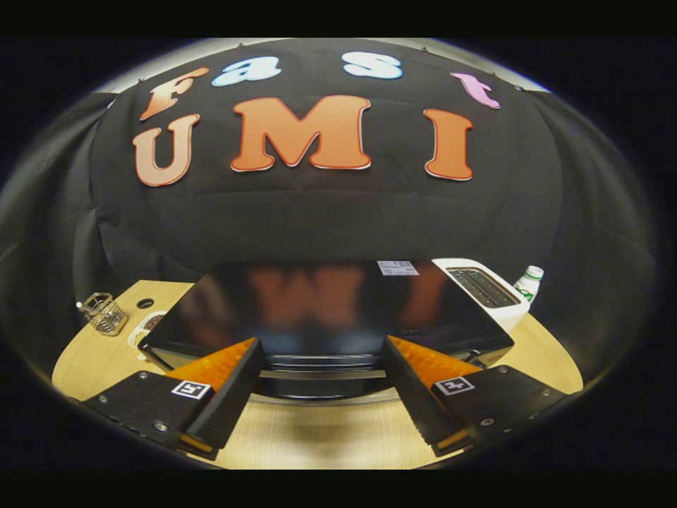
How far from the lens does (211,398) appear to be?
0.044m

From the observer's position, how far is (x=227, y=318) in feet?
0.528

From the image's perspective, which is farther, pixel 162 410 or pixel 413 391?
pixel 413 391

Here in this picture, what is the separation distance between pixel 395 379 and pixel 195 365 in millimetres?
136

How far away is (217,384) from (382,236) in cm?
59.2

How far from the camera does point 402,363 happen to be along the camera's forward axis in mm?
95

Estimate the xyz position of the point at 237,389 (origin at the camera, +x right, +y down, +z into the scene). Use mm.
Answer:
(-50, 73, 64)

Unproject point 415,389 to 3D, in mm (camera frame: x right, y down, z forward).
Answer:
(51, 69, 72)

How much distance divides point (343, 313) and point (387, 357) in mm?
78

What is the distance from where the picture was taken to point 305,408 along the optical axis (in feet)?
0.579

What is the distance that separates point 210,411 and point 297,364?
9.1 centimetres

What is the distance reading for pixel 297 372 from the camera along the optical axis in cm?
11.6

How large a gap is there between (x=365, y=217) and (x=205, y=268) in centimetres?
59.6

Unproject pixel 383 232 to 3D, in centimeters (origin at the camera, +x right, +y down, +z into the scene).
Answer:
(15.5, -7.6, 59.0)

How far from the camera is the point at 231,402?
0.054 m

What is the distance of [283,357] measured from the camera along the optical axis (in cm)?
12.7

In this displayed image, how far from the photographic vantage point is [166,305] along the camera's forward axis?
1.120 feet

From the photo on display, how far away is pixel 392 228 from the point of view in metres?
0.590

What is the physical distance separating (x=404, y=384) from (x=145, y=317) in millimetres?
616
